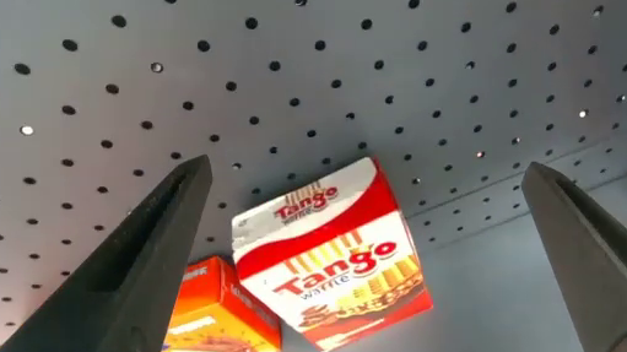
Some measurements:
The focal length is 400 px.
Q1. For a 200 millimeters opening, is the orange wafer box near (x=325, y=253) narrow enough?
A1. Yes

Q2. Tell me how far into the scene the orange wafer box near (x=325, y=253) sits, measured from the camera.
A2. 228 millimeters

